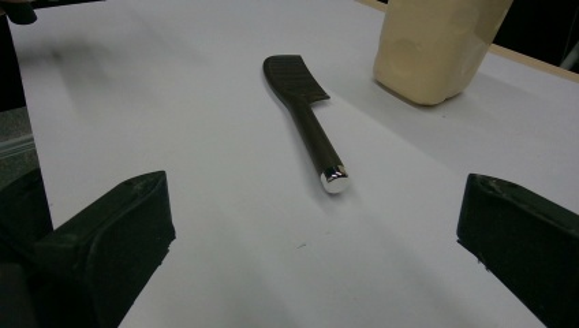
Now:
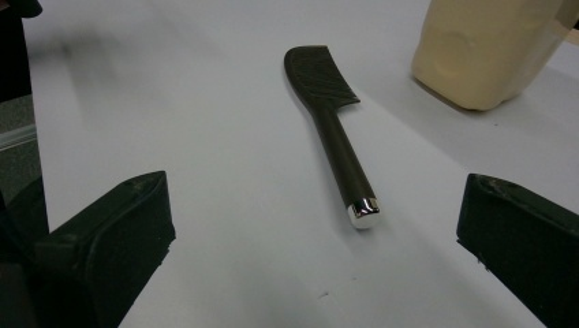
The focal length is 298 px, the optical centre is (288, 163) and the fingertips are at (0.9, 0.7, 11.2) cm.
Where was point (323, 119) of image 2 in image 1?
[298, 110]
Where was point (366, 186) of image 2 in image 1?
[335, 157]
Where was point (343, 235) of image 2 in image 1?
[317, 200]
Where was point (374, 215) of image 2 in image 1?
[343, 179]
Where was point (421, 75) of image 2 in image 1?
[381, 77]
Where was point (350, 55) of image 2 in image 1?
[322, 63]
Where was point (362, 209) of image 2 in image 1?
[332, 174]
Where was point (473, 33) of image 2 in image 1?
[418, 39]
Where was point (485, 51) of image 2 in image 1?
[428, 53]
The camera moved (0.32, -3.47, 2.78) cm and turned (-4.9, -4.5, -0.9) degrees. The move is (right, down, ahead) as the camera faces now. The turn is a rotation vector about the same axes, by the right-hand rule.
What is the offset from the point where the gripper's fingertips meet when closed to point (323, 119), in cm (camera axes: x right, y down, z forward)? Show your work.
Same point in image 1: (298, 110)
Lens distortion: small
With the camera's turn undone = (298, 110) rotated by (4.9, 4.5, 0.9) degrees = (323, 83)
Disparity in y = 83 - 119 = -36 px
Pixels from centre = 83 - 163 = -80 px
Depth = (focal length * move down - pixels from centre * move ahead) / disparity = (298 * (-3.47) - (-80) * 2.78) / (-36) = (-1034.06 - (-222.4)) / (-36) = -811.66 / (-36) = 22.5 cm
Right of the camera = (x - centre x) * depth / focal length = (323 - 288) * 22.5 / 298 = 2.6 cm
Down from the camera = (y - centre y) * depth / focal length = (119 - 163) * 22.5 / 298 = -3.3 cm
From the fingertips = (right, down, depth) - fingertips = (2.6, -3.3, 22.5) - (0.9, 0.7, 11.2) = (1.7, -4.0, 11.3) cm
If I closed now, would that point be between the fingertips? no
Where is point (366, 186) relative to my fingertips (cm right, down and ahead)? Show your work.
Same point in image 1: (335, 157)
Lens distortion: small
With the camera's turn undone = (335, 157) rotated by (4.9, 4.5, 0.9) degrees = (360, 132)
Disparity in y = 132 - 186 = -54 px
Pixels from centre = 132 - 163 = -31 px
Depth = (focal length * move down - pixels from centre * move ahead) / disparity = (298 * (-3.47) - (-31) * 2.78) / (-54) = (-1034.06 - (-86.18)) / (-54) = -947.88 / (-54) = 17.6 cm
Right of the camera = (x - centre x) * depth / focal length = (366 - 288) * 17.6 / 298 = 4.6 cm
Down from the camera = (y - centre y) * depth / focal length = (186 - 163) * 17.6 / 298 = 1.4 cm
From the fingertips = (right, down, depth) - fingertips = (4.6, 1.4, 17.6) - (0.9, 0.7, 11.2) = (3.7, 0.7, 6.4) cm
If I closed now, would that point be between the fingertips? no
